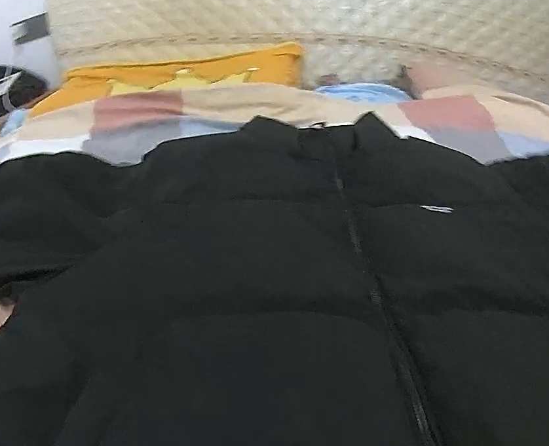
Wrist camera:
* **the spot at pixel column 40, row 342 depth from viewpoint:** 9 inches
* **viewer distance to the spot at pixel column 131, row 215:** 15 inches
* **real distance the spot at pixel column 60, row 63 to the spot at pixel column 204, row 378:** 45 inches
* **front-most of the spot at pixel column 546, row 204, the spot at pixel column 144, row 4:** the spot at pixel column 546, row 204
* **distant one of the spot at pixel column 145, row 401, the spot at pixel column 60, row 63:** the spot at pixel column 60, row 63
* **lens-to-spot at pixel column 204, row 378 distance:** 8 inches
